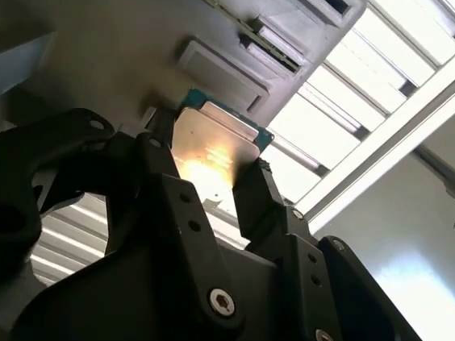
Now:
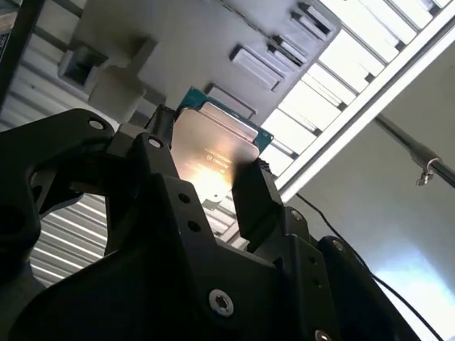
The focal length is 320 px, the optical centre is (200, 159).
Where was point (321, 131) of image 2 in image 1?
[328, 170]
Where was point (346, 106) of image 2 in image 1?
[368, 133]
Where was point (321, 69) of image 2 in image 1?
[331, 76]
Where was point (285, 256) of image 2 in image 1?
on the gripper
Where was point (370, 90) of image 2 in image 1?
[408, 110]
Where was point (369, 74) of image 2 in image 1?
[409, 83]
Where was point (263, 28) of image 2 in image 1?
[230, 6]
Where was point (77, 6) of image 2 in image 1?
out of view
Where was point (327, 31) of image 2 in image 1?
[345, 7]
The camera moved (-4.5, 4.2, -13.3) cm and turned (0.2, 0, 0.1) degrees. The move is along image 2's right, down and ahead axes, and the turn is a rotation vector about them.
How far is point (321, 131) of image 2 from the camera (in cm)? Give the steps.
In image 1: (328, 170)
Lens distortion: small
With the camera's turn undone = (328, 170) rotated by (-0.2, 0, -0.1) degrees = (328, 171)
Shift in y = 171 - 131 = 40 px
Pixels from centre = 171 - 159 = 12 px
Depth = (focal length × move down - pixels from centre × move ahead) / shift = (320 × 4.2 - 12 × (-13.3)) / 40 = (1344 - (-159.6)) / 40 = 1503.6 / 40 = 37.6 cm
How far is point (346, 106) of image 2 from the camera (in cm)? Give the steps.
In image 1: (368, 133)
Lens distortion: small
With the camera's turn undone = (368, 133) rotated by (-0.2, 0, -0.1) degrees = (368, 134)
Shift in y = 134 - 106 = 28 px
Pixels from centre = 134 - 159 = -25 px
Depth = (focal length × move down - pixels from centre × move ahead) / shift = (320 × 4.2 - (-25) × (-13.3)) / 28 = (1344 - 332.5) / 28 = 1011.5 / 28 = 36.1 cm
